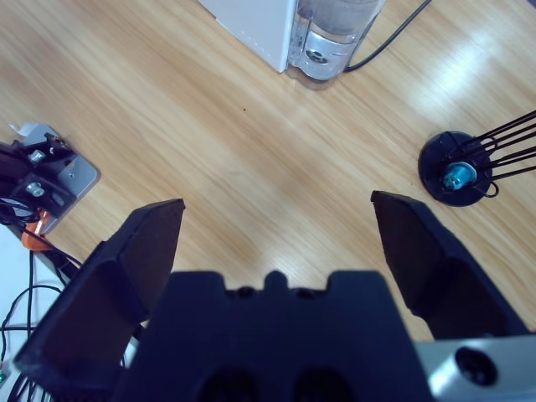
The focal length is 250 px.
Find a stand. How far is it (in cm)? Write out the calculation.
Pixel: (433, 162)
Edge pixels: (475, 136), (489, 196)
Span in the image = √((489 − 475)² + (196 − 136)²) = 62 px
Real span ≈ 9.2 cm
Distance from the camera = focal length × real span ÷ span in the image = 250 × 9.2 ÷ 62 = 37.1 cm
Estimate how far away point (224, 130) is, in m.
0.35
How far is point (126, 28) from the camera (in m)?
0.35
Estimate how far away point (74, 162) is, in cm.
32.3
